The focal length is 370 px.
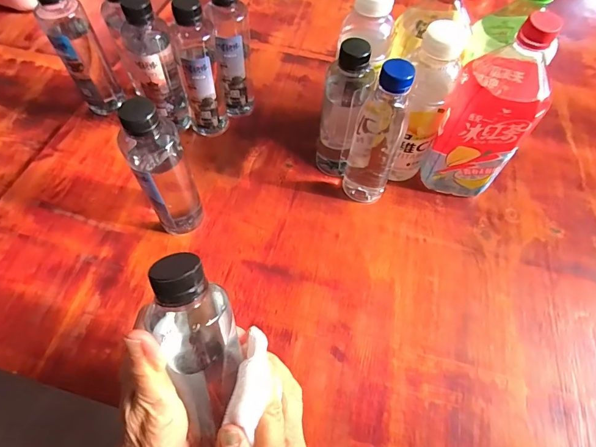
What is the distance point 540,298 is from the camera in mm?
427

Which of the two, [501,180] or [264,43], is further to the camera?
[264,43]

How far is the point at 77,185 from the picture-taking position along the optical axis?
488mm

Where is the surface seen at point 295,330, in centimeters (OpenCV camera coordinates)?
(-0.2, 11.5, 40.0)

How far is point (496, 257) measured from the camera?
454mm

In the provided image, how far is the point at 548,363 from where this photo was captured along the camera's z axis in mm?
393

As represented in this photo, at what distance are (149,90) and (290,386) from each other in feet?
1.309

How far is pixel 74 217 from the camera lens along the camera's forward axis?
463 millimetres

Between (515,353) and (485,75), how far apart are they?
30.8cm

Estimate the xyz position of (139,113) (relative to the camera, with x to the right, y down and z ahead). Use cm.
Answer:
(-13.4, -9.3, 31.4)

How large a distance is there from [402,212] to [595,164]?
300 millimetres

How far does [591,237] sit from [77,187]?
26.11 inches

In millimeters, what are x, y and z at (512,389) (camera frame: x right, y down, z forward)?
(217, 168, 378)

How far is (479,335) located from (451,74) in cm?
27.7

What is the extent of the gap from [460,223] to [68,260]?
0.479 meters

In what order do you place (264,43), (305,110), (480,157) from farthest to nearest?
(264,43) → (305,110) → (480,157)

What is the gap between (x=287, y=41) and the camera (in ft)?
2.185

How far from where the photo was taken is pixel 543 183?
51.5 centimetres

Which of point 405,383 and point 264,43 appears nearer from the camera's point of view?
point 405,383

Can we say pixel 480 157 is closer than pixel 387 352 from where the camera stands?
No

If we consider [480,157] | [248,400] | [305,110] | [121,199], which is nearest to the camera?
[248,400]

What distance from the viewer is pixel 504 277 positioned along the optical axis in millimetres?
441

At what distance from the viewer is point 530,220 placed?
0.481m
